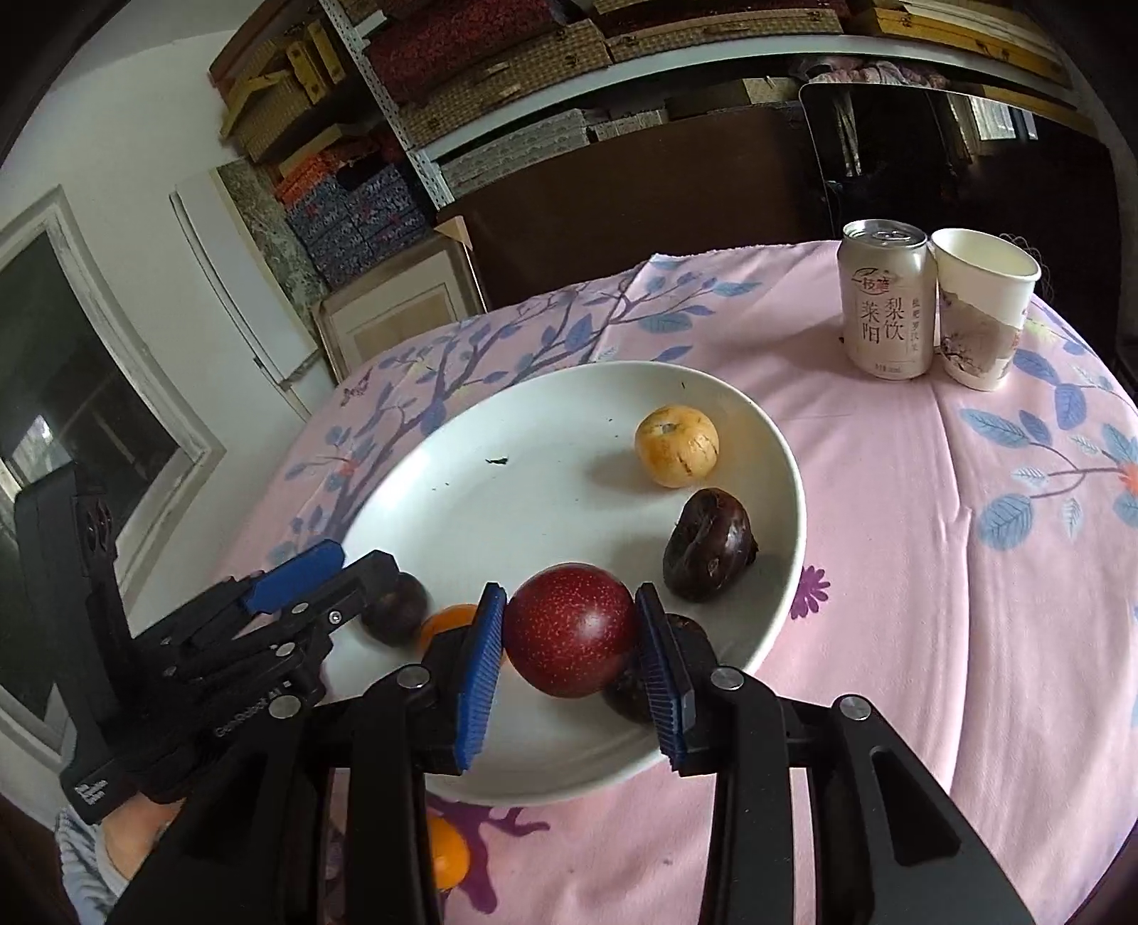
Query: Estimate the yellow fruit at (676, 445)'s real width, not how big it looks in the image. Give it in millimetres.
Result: I'd estimate 42 mm.
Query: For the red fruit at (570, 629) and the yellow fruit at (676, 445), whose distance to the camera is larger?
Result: My answer is the yellow fruit.
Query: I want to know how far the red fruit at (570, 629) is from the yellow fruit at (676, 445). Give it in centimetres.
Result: The distance is about 11.7 cm.
